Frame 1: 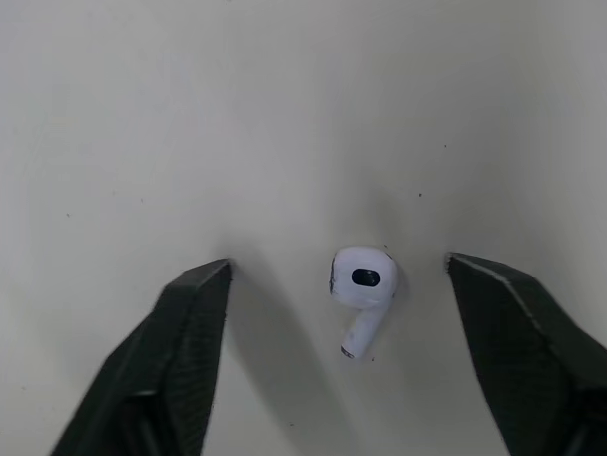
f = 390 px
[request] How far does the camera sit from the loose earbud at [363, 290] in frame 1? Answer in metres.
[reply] 0.096
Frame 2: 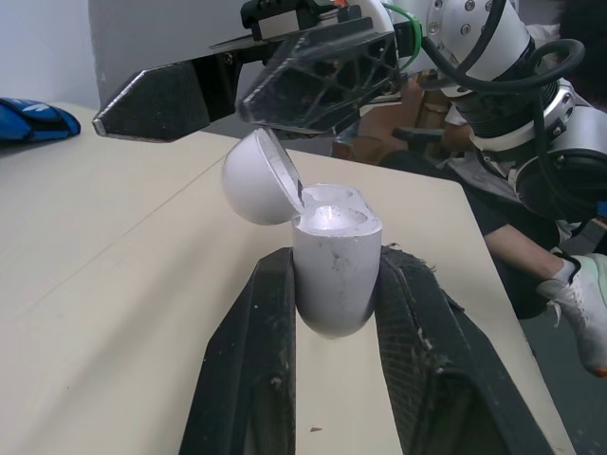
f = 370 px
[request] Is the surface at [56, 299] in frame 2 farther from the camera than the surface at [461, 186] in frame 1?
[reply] yes
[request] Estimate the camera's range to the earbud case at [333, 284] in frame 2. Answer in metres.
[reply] 0.080
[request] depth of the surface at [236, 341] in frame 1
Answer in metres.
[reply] 0.109
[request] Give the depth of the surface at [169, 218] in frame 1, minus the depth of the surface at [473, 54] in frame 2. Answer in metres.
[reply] -0.101
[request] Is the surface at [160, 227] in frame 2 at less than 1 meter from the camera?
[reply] yes
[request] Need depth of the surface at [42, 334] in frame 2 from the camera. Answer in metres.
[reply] 0.263
